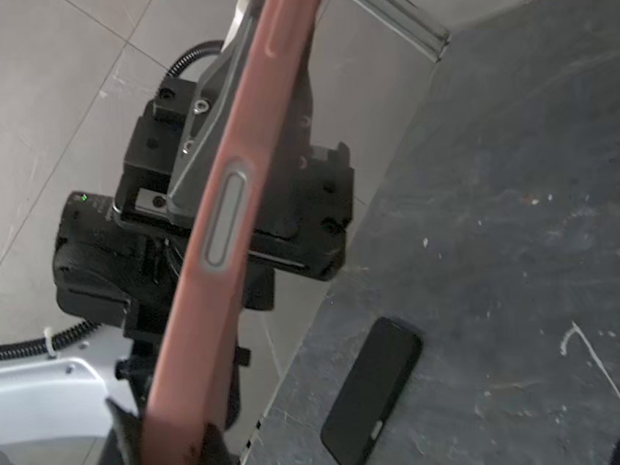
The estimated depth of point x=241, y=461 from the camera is 0.786 metres.
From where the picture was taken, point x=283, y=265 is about 0.214 metres away.
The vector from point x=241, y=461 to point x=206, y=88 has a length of 0.701 metres.
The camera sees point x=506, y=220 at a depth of 0.567 metres.
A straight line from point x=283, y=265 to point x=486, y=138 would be 0.498 metres long.
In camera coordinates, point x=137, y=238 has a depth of 0.264 metres.
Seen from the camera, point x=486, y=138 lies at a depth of 0.651 metres.
